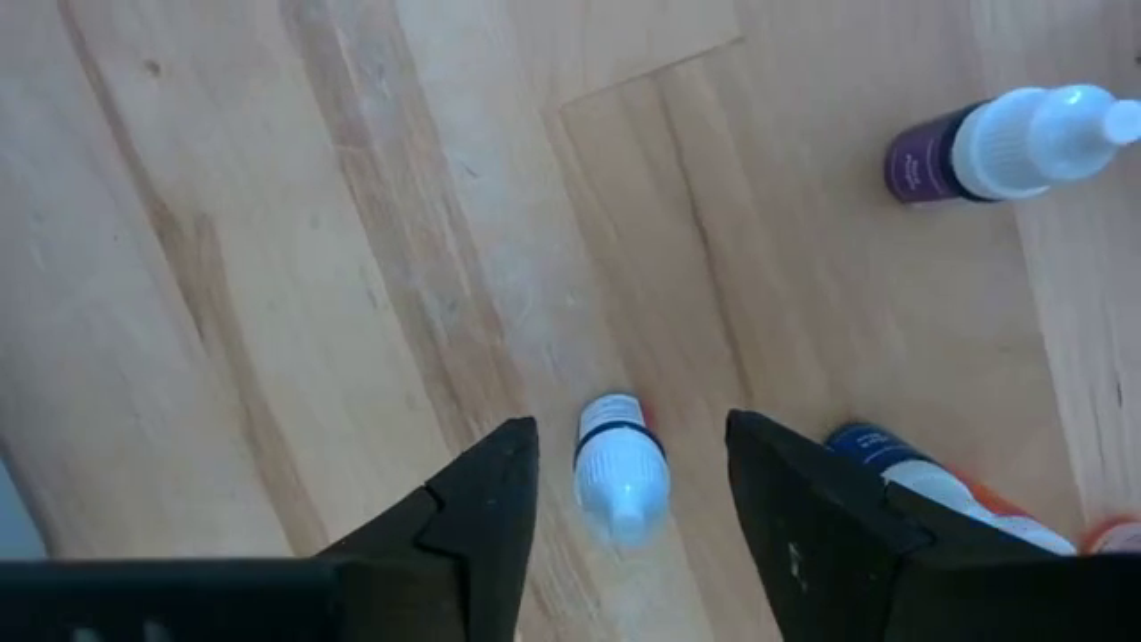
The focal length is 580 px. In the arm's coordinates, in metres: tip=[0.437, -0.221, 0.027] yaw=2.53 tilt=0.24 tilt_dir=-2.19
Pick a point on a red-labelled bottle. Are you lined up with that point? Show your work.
Red-labelled bottle: pixel (619, 468)
Going straight down, the gripper lands at: (628, 429)
Gap right in the image ≈ -0.002 m
Gap up in the image ≈ -0.002 m
Image right, in the arm's axes = (cos(yaw), sin(yaw)) = (cos(2.53), sin(2.53)) = (-0.819, 0.574)
Image up, in the arm's axes = (-sin(yaw), cos(yaw)) = (-0.574, -0.819)
Move = gap right * image right + gap up * image up = -0.002 * (-0.819, 0.574) + (-0.002) * (-0.574, -0.819) = (0.003, 0.000) m
Goal = tip + move = (0.437, -0.221) + (0.003, 0.000) = (0.440, -0.221) m
Length of the move = sqrt(0.003^2 + 0.000^2) = 0.003 m
Lined up (within 0.02 m)? 0.003 < 0.02, so yes
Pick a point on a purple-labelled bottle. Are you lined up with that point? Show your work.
Purple-labelled bottle: pixel (999, 150)
Going straight down, the gripper lands at: (628, 429)
Gap right in the image ≈ 0.059 m
Gap up in the image ≈ 0.049 m
Image right, in the arm's axes = (cos(yaw), sin(yaw)) = (cos(2.53), sin(2.53)) = (-0.819, 0.574)
Image up, in the arm's axes = (-sin(yaw), cos(yaw)) = (-0.574, -0.819)
Move = gap right * image right + gap up * image up = 0.059 * (-0.819, 0.574) + 0.049 * (-0.574, -0.819) = (-0.076, -0.006) m
Goal = tip + move = (0.437, -0.221) + (-0.076, -0.006) = (0.361, -0.227) m
Length of the move = sqrt((-0.076)^2 + (-0.006)^2) = 0.076 m
Lined up (within 0.02 m)? 0.076 >= 0.02, so no
